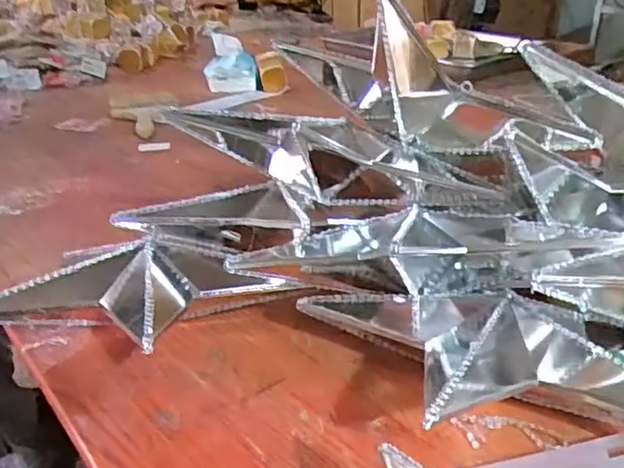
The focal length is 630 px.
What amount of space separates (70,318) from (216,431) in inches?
7.01

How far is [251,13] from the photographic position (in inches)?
97.87

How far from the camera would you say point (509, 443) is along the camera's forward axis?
1.288ft

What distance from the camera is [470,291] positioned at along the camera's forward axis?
1.470 ft

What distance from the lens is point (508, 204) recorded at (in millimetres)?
457

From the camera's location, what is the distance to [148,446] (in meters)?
0.392

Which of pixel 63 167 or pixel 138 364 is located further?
pixel 63 167

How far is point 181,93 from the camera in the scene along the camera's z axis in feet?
3.918

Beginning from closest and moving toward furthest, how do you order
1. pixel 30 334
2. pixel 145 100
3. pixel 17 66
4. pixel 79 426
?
pixel 79 426 < pixel 30 334 < pixel 145 100 < pixel 17 66

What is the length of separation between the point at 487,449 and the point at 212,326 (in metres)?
0.229

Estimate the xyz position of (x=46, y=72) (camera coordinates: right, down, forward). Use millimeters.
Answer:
(-536, -326, 1278)

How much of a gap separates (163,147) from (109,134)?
4.39 inches

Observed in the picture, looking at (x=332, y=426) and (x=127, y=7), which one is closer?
(x=332, y=426)

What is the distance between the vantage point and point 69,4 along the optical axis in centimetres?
176.2

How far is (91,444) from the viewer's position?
15.55 inches

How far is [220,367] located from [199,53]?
57.12 inches

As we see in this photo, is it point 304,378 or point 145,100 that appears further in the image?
point 145,100

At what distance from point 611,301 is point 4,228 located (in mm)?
594

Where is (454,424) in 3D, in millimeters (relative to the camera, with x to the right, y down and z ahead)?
(92, 123, 406)

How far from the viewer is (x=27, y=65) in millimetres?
1290

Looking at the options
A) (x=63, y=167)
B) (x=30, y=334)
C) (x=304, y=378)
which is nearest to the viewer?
(x=304, y=378)

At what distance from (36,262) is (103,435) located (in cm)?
27.7

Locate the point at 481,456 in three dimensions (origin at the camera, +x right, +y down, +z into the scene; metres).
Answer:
(0.103, 0.136, 0.384)
